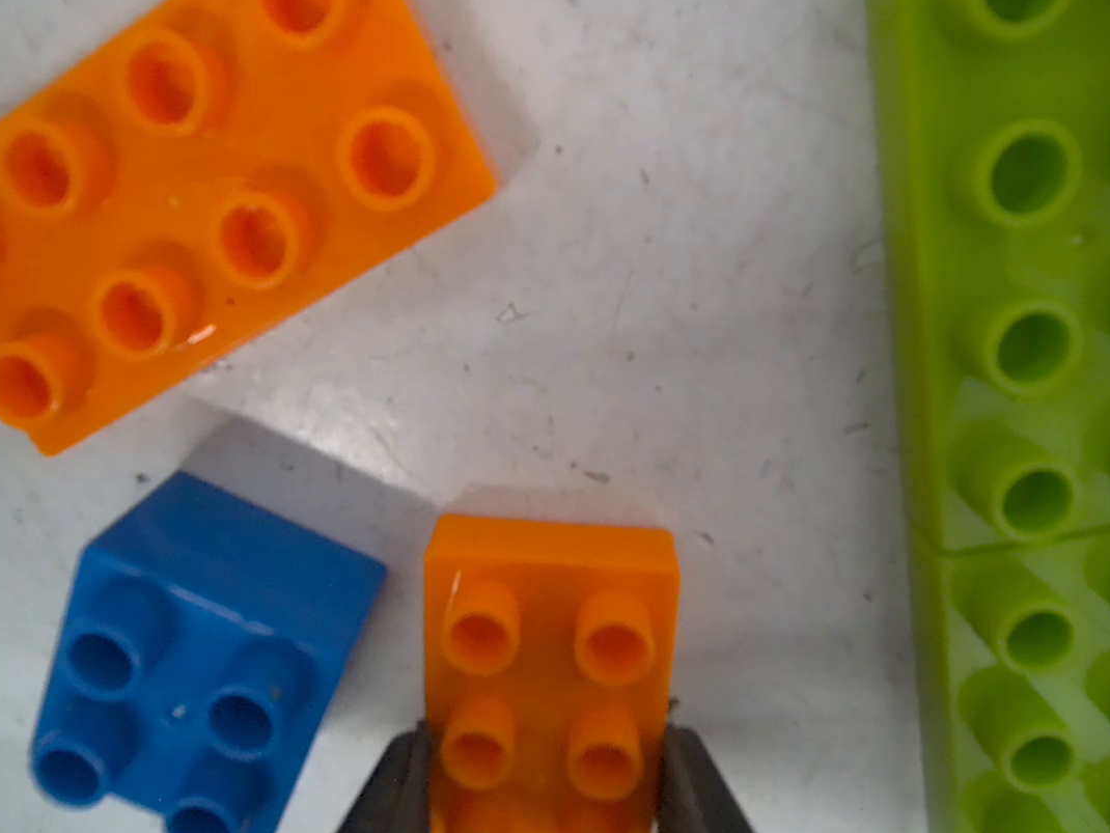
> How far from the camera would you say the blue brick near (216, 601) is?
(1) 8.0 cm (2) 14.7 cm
1
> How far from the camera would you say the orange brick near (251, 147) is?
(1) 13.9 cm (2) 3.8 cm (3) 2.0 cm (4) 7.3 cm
4
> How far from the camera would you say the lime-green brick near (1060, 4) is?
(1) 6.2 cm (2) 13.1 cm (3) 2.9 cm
1
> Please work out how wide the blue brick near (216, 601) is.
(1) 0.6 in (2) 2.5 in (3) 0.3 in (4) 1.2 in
4
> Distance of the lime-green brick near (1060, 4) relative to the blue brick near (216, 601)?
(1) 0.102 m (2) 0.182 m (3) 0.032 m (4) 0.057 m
1
